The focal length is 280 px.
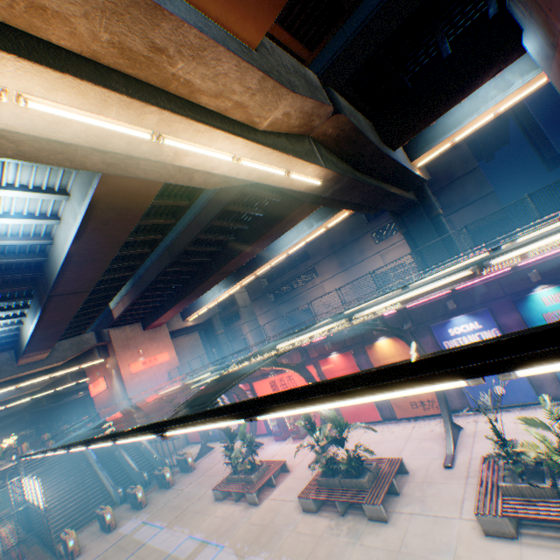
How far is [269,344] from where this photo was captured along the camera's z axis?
6.92 m

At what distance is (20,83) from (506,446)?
13.9m

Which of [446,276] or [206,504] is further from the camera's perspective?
[206,504]

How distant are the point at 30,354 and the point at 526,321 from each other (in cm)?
3416

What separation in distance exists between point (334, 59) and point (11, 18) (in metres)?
10.9

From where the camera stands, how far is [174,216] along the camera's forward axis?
1608 cm

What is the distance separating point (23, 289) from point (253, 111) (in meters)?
16.7

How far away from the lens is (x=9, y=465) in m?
25.3

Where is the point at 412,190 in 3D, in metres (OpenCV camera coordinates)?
(10.70, -7.24, 22.59)

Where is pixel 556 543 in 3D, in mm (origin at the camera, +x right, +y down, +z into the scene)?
(6645, 6330, 6719)

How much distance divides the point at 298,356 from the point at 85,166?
54.2 ft

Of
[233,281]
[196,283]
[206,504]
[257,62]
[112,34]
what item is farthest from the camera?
[233,281]

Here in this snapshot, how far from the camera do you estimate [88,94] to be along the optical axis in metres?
5.06

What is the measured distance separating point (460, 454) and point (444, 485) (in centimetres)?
183

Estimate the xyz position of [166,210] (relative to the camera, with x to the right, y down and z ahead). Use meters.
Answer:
(-6.12, -3.76, 15.13)

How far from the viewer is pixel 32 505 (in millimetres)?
22750

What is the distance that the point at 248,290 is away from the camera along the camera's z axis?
52.4 meters

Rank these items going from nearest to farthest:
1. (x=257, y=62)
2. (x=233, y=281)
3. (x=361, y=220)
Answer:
(x=257, y=62) → (x=233, y=281) → (x=361, y=220)

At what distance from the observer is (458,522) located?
834 centimetres

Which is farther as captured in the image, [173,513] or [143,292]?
[143,292]

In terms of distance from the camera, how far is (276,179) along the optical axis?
1044cm

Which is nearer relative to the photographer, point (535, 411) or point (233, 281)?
point (535, 411)

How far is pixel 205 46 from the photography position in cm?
570
